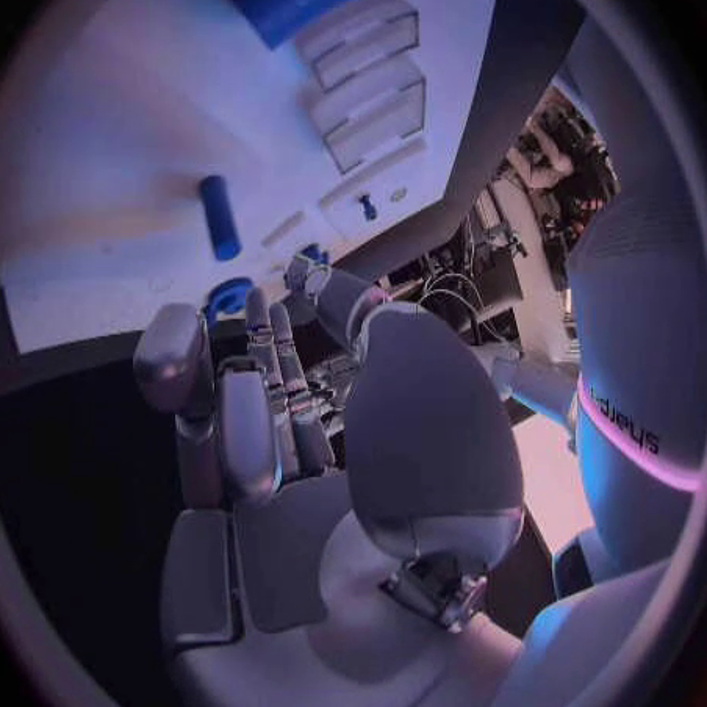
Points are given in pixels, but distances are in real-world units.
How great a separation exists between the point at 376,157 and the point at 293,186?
0.07 metres

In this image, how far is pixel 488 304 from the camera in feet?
4.48

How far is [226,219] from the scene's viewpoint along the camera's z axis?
0.285 feet

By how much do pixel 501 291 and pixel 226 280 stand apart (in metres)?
1.67

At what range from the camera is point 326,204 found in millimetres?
181

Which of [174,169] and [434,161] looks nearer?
[174,169]

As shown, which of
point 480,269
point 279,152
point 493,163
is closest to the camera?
point 279,152

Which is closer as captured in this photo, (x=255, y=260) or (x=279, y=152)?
(x=279, y=152)

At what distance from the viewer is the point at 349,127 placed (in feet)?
0.31

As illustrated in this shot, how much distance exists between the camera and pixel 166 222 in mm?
94

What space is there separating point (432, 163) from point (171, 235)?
25.6 centimetres

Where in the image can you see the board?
(111, 165)

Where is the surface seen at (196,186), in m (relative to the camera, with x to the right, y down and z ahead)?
(-0.094, -0.081, 0.089)

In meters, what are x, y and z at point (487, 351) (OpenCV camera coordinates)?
(0.330, -0.004, 0.461)

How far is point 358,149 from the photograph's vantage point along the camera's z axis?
0.378 feet

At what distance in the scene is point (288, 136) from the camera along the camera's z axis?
98 millimetres

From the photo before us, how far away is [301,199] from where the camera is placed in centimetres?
16.0

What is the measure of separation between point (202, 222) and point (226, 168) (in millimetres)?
44
